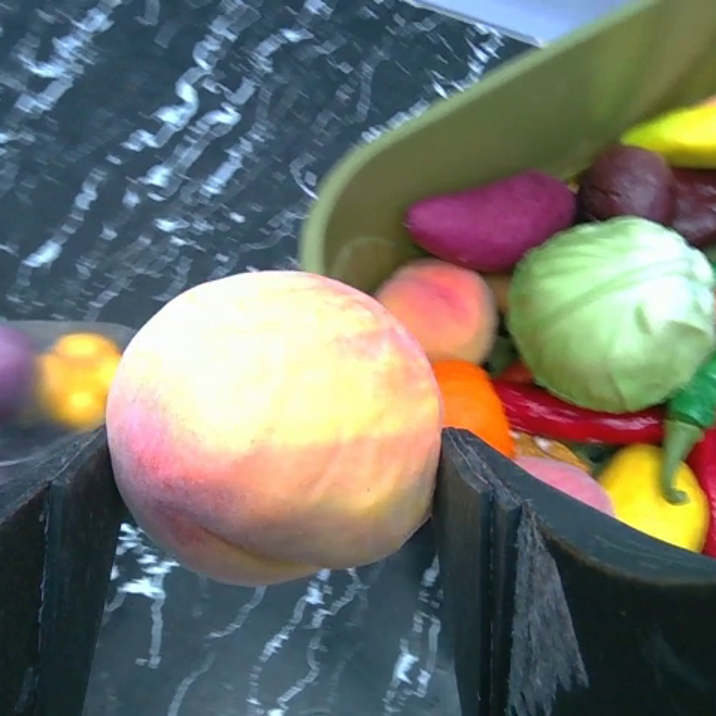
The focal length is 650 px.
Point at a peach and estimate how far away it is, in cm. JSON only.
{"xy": [276, 396], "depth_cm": 11.1}
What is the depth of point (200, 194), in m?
0.510
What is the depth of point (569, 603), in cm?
7.4
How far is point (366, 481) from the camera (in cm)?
11.5
